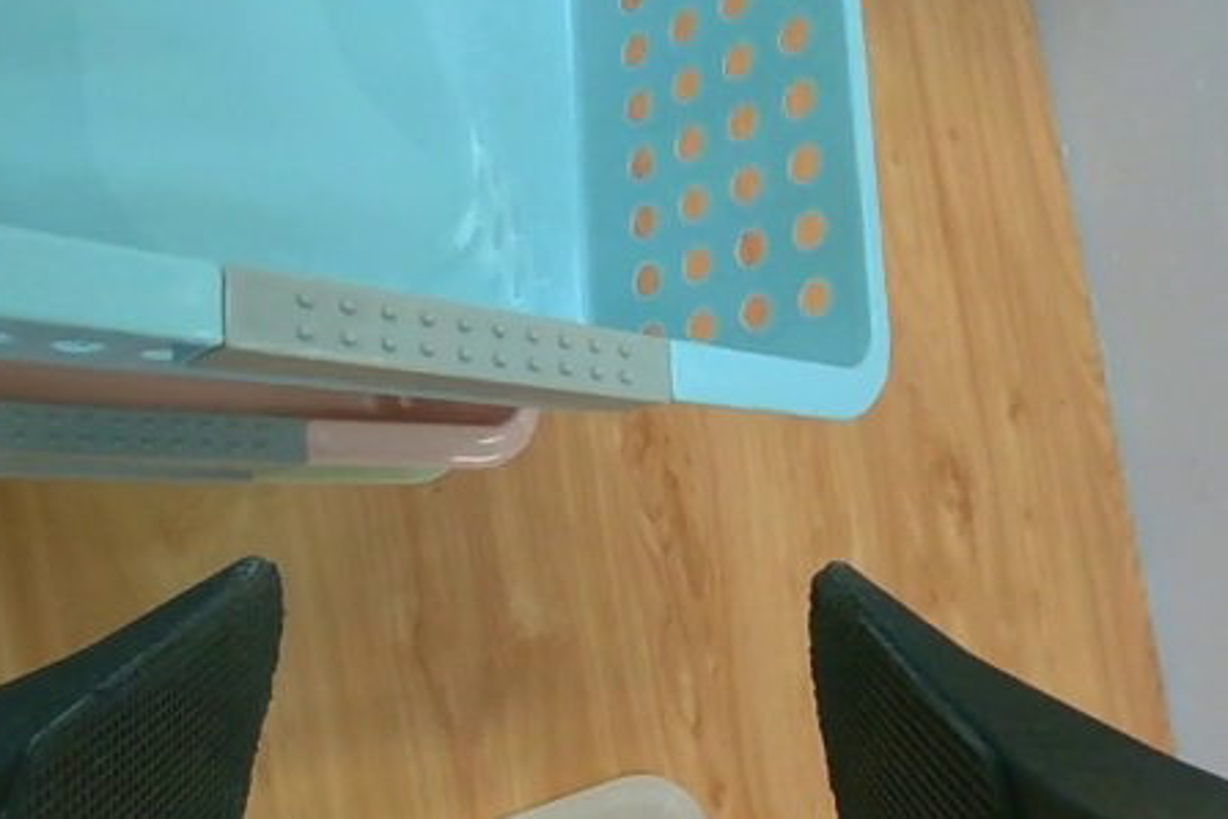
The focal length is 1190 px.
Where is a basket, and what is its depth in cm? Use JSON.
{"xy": [336, 89], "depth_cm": 25.9}
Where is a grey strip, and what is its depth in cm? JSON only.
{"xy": [311, 331], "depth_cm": 15.1}
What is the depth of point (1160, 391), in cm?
65.5
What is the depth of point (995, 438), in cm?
61.4
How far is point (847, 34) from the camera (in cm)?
24.5
